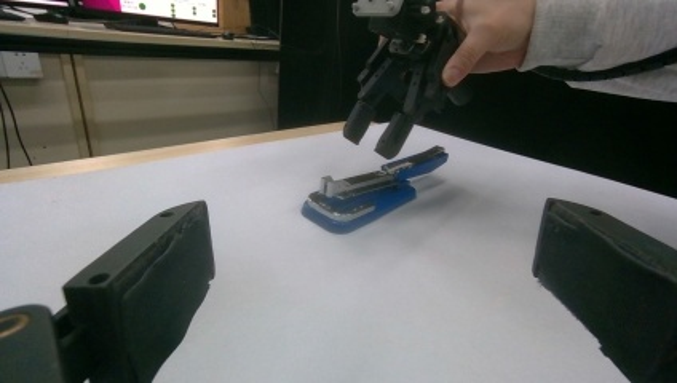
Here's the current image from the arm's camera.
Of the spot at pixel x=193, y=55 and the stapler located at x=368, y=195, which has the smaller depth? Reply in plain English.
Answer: For the spot at pixel x=193, y=55 versus the stapler located at x=368, y=195, closer to the camera is the stapler located at x=368, y=195.
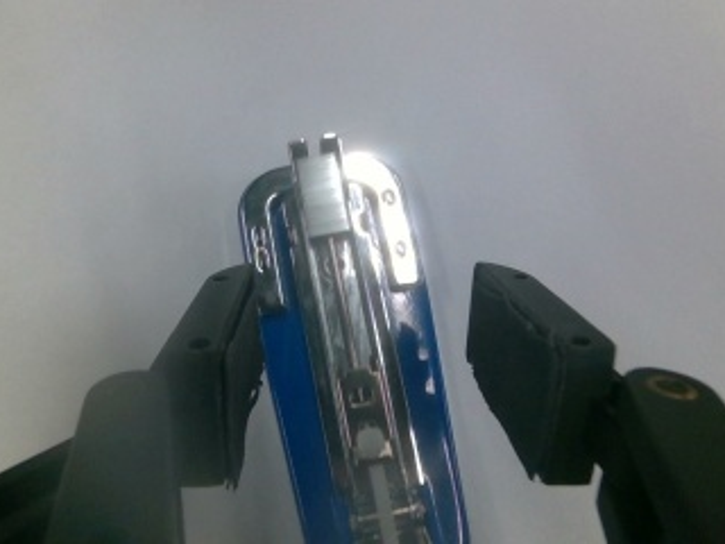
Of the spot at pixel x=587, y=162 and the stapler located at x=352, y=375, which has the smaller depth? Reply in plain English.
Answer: For the spot at pixel x=587, y=162 versus the stapler located at x=352, y=375, closer to the camera is the stapler located at x=352, y=375.
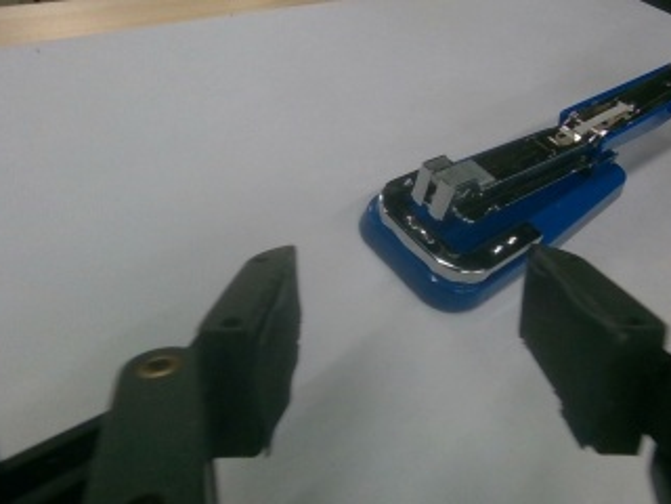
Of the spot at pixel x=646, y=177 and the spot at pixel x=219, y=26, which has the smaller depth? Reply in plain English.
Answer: For the spot at pixel x=646, y=177 versus the spot at pixel x=219, y=26, closer to the camera is the spot at pixel x=646, y=177.
